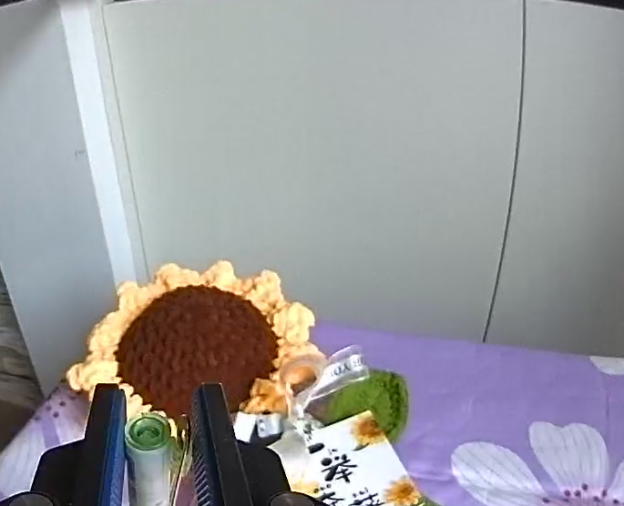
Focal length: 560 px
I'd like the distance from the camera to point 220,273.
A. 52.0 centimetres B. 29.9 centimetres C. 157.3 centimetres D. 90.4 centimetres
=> A
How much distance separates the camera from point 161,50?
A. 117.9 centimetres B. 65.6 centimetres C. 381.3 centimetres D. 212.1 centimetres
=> B
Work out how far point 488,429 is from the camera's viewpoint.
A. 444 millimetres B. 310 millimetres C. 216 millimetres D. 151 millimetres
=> A
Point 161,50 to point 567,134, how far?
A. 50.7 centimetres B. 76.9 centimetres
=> A
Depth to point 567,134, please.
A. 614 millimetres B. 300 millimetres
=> A
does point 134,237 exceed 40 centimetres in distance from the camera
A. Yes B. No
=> A
